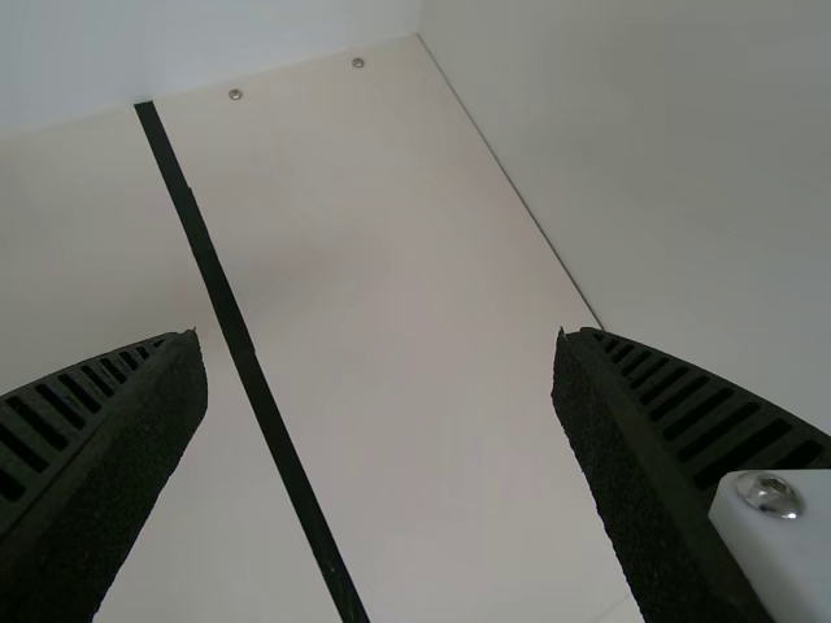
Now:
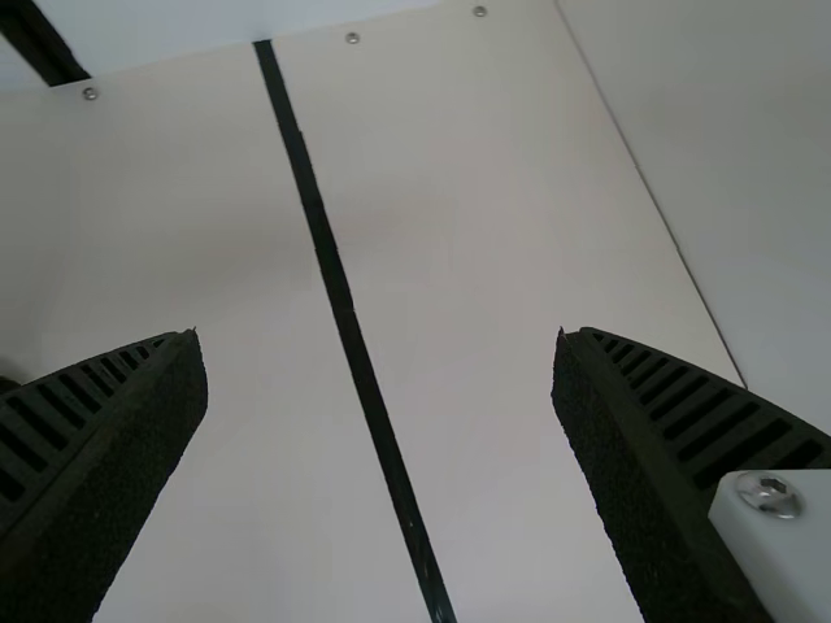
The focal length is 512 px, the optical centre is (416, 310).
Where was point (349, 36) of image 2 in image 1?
[233, 93]
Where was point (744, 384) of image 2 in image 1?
hidden
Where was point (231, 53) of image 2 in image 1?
[115, 118]
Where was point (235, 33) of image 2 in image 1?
[115, 97]
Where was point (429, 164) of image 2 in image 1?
[320, 207]
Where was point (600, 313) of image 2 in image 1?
[497, 331]
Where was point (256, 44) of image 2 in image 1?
[137, 106]
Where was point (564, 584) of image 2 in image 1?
[490, 603]
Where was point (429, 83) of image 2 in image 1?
[314, 132]
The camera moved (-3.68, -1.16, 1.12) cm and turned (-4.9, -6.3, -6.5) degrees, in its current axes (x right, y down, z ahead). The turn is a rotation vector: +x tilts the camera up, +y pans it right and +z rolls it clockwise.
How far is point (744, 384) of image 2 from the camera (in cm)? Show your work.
Match in image 1: hidden, so can't triangulate
Estimated depth ≈ 44.5 cm
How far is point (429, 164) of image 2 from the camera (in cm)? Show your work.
Match in image 1: (320, 207)
Lens distortion: small
Corrected for the turn = (320, 207) rotated by (4.9, 6.3, 6.5) degrees = (391, 155)
Parallax in x = 391 - 429 = -38 px
Pixels from centre = 391 - 416 = -25 px
Depth = (focal length · move right - pixels from centre · move ahead) / parallax = (512 · (-3.68) - (-25) · 1.12) / (-38) = (-1884.16 - (-28)) / (-38) = -1856.16 / (-38) = 48.8 cm
